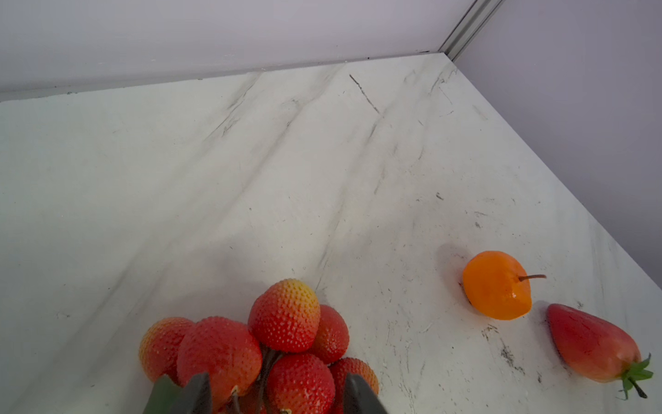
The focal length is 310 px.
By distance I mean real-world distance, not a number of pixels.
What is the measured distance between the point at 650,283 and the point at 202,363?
2.086 feet

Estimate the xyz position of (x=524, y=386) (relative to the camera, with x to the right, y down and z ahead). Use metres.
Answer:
(0.173, 0.154, 0.313)

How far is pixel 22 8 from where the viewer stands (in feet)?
0.672

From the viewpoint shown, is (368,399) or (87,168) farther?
(87,168)

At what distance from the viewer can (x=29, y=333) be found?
15.5 cm

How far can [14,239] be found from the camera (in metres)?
0.173

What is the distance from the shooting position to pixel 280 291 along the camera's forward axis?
173mm

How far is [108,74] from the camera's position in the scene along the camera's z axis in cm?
28.1

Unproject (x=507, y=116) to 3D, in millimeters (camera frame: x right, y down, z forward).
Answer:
(330, -160, 664)

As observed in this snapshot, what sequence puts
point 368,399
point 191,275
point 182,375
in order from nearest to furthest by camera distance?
point 368,399, point 182,375, point 191,275

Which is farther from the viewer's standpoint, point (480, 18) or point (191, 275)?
point (480, 18)

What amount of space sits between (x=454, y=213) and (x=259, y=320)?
30.1cm

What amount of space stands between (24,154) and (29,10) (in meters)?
0.106

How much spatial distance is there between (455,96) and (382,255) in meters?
0.363

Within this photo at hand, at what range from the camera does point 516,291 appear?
1.020 ft

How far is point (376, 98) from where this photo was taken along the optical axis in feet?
1.485

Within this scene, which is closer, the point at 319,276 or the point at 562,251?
the point at 319,276

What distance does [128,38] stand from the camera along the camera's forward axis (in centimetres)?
27.1

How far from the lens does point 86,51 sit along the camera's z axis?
0.255 meters

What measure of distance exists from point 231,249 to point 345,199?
0.439 ft

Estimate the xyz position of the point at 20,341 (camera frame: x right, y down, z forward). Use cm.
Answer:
(-18.0, 7.3, 15.2)

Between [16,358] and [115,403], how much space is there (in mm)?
60

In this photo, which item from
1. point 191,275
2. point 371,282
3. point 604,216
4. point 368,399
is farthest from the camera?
point 604,216
